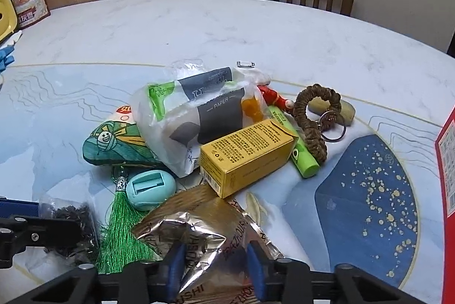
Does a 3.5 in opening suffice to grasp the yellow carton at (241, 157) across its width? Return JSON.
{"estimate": true}
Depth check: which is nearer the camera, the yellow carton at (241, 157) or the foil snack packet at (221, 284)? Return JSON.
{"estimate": "foil snack packet"}
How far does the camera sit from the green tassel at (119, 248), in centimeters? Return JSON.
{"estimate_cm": 19.6}
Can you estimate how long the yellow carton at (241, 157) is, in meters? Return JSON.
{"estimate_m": 0.080}
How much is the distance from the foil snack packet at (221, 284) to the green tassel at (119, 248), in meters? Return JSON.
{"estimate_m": 0.101}
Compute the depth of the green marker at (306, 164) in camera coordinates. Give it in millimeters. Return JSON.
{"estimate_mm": 222}
